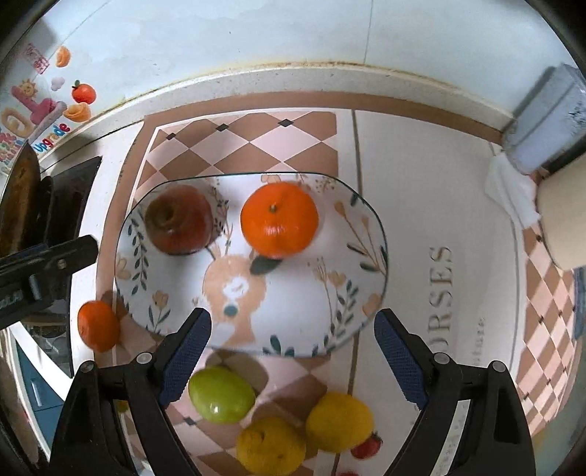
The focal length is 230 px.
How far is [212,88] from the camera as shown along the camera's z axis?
0.839 feet

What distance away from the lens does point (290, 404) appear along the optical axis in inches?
6.85

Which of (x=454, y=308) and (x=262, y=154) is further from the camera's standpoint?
(x=262, y=154)

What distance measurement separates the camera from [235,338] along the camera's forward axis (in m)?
0.175

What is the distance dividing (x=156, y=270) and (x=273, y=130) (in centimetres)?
20.7

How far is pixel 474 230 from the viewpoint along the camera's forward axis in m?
0.199

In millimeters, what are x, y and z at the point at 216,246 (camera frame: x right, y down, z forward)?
(-74, 8, 212)

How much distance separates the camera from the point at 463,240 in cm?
19.8

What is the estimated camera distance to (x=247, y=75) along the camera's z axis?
238mm

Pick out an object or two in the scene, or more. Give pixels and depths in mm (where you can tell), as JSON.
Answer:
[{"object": "red-green apple", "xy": [179, 220], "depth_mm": 163}, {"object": "green apple", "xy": [222, 395], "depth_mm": 141}, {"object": "white cloth", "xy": [511, 190]}, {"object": "orange", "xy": [279, 219], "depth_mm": 162}, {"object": "small red fruit", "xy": [369, 446]}, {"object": "grey box", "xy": [548, 120]}]

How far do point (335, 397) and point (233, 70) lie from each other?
0.381m

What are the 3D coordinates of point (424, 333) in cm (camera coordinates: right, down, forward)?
(12.8, 9.1, 17.9)

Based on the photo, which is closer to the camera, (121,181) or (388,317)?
(388,317)

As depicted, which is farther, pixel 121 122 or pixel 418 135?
pixel 121 122

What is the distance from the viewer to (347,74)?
8.99 inches

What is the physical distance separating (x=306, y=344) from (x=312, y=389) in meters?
0.056

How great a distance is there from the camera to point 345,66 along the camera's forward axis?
0.221 metres

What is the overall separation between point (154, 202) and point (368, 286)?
19.3 centimetres
